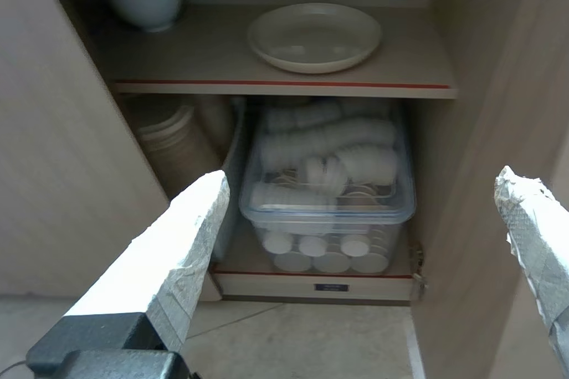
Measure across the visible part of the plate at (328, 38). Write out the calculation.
Real size ≈ 20.4 cm
Endpoints: (248, 38), (380, 38)
Size in pixels = 380 - 248 = 132 px
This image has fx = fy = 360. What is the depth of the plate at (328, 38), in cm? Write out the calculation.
Distance = focal length * real size / size in pixels = 360 * 20.4 / 132 = 55.6 cm
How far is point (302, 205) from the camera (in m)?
0.625
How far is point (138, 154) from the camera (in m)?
0.441
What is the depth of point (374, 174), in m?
0.720
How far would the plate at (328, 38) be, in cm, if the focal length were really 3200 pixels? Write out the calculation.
Distance = focal length * real size / size in pixels = 3200 * 20.4 / 132 = 494.5 cm
